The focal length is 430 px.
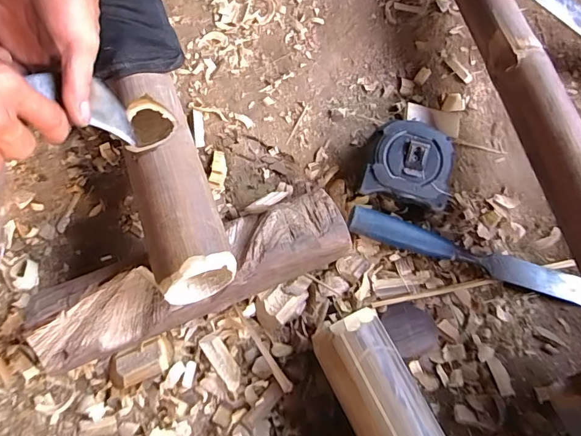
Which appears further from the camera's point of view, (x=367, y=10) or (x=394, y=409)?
(x=367, y=10)

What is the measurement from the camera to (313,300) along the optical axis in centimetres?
40.8

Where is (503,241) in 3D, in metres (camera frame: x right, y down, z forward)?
(0.208, 0.020, 0.429)

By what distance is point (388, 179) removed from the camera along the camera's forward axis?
406 mm

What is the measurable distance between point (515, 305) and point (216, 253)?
0.944ft

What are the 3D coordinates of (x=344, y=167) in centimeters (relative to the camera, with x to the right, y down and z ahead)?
(5.5, -5.4, 44.2)

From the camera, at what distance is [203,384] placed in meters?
0.399

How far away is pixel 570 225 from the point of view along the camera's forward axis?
35.2cm

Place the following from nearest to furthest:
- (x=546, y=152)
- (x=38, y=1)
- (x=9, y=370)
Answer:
(x=38, y=1), (x=546, y=152), (x=9, y=370)

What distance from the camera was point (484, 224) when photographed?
432mm

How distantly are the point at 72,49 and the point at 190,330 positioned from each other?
25.7 cm

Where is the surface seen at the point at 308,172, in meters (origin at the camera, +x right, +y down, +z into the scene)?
(0.019, -0.049, 0.443)

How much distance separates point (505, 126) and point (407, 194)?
143mm

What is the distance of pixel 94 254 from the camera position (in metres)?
0.419

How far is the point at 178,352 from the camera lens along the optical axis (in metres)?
0.404

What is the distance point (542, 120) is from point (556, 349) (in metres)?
0.206

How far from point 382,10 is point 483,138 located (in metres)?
0.189

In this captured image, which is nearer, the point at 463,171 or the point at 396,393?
the point at 396,393

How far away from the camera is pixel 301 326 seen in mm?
406

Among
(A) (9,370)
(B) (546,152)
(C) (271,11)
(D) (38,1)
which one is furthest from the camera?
(C) (271,11)

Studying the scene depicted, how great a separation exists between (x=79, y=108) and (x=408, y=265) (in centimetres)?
31.8

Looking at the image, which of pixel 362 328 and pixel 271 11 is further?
pixel 271 11

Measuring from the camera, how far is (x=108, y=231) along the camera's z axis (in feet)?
1.387
